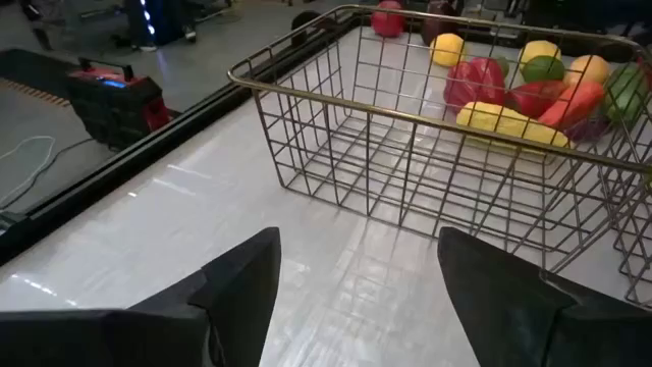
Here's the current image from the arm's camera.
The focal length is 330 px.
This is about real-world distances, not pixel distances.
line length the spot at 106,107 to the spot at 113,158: 158 centimetres.
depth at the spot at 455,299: 9 centimetres.
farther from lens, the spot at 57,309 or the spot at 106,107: The spot at 106,107.
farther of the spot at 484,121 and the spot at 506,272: The spot at 484,121.
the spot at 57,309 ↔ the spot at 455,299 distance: 27 centimetres.
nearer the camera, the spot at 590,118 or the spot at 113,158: The spot at 113,158.
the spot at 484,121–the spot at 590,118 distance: 15 centimetres.
